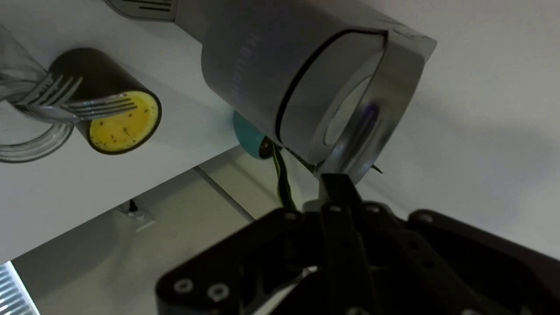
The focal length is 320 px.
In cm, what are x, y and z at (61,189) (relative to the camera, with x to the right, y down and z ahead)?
(-34.7, 4.9, 51.1)

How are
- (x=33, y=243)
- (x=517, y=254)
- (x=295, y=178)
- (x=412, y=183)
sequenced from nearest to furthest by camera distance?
(x=517, y=254)
(x=33, y=243)
(x=412, y=183)
(x=295, y=178)

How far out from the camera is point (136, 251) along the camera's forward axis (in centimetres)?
107.3

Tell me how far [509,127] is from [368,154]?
64.5 centimetres

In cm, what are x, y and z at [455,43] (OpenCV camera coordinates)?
(38.0, -25.1, 69.7)

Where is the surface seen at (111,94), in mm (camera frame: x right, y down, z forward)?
(-182, -70, 347)

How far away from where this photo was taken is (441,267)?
87 millimetres

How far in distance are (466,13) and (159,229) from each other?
110.3 centimetres

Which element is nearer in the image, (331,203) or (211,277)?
(211,277)

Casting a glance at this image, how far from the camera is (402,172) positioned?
91.7 cm

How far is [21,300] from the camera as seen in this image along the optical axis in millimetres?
795

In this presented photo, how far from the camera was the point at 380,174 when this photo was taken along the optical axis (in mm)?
969

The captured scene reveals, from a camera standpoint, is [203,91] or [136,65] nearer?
[136,65]

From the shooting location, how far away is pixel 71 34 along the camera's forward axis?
1.240 feet

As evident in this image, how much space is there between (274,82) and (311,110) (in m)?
0.037

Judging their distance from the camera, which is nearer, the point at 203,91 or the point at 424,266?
the point at 424,266

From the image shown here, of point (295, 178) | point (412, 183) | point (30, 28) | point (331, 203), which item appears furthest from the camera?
point (295, 178)

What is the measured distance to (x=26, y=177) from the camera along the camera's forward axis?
1.485 feet

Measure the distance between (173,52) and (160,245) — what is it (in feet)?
2.645

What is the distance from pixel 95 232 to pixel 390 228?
1186 millimetres

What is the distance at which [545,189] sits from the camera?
2.282ft

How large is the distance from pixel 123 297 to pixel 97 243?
206 mm

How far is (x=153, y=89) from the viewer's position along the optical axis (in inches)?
20.51
